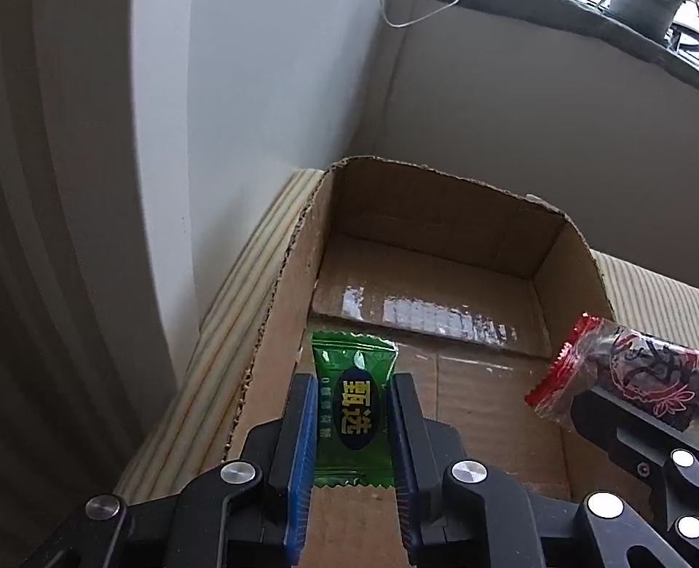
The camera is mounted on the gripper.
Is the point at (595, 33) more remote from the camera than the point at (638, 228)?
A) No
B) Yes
A) No
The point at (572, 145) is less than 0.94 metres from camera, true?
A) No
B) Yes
B) Yes
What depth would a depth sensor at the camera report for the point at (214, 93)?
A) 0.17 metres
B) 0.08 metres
A) 0.17 metres
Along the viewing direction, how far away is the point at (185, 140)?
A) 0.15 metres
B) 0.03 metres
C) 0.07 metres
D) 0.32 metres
A) 0.15 metres
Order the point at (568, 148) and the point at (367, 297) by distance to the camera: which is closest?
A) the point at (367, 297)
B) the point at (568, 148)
A) the point at (367, 297)
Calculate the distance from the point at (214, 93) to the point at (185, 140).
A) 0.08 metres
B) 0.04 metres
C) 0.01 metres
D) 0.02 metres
B) 0.04 metres
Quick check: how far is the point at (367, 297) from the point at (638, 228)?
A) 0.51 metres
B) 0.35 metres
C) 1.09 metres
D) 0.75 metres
D) 0.75 metres
